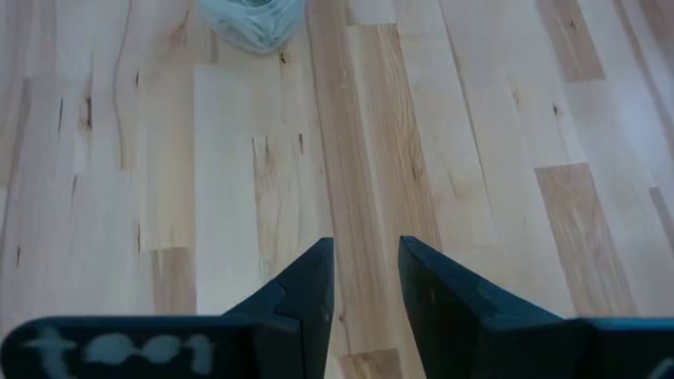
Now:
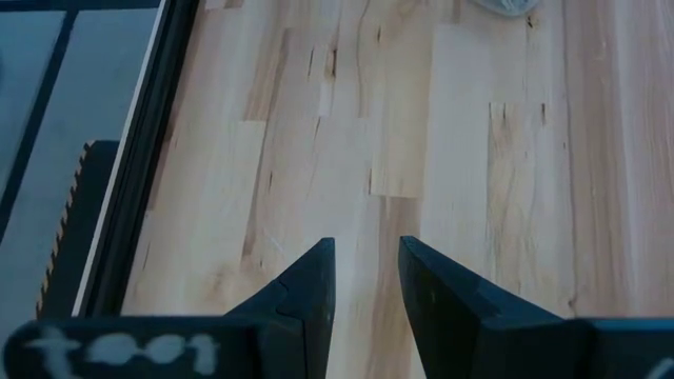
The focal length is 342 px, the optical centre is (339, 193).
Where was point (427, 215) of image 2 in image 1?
[201, 261]
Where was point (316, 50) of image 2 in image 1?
[66, 100]
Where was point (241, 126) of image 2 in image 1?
out of view
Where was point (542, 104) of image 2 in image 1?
[300, 135]
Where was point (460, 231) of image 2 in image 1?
[235, 270]
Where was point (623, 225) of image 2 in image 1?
[375, 235]
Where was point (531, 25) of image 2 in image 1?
[284, 61]
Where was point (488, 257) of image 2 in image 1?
hidden
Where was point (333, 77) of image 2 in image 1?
[88, 129]
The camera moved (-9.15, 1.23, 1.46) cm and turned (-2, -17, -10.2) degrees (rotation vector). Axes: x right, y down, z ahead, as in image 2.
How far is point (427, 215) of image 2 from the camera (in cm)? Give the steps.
Match in image 1: (201, 261)
Lens distortion: small
Corrected for the turn = (201, 261) rotated by (2, 17, 10.2) degrees = (301, 229)
Disparity in x = 301 - 427 = -126 px
Pixels from centre = 301 - 339 = -38 px
Depth = (focal length * move right - pixels from centre * move ahead) / disparity = (342 * (-9.15) - (-38) * 1.46) / (-126) = (-3129.3 - (-55.48)) / (-126) = -3073.82 / (-126) = 24.4 cm
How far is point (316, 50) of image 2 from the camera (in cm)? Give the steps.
Match in image 1: (66, 100)
Lens distortion: small
Corrected for the turn = (66, 100) rotated by (2, 17, 10.2) degrees = (219, 70)
Disparity in x = 219 - 316 = -97 px
Pixels from centre = 219 - 339 = -120 px
Depth = (focal length * move right - pixels from centre * move ahead) / disparity = (342 * (-9.15) - (-120) * 1.46) / (-97) = (-3129.3 - (-175.2)) / (-97) = -2954.1 / (-97) = 30.5 cm
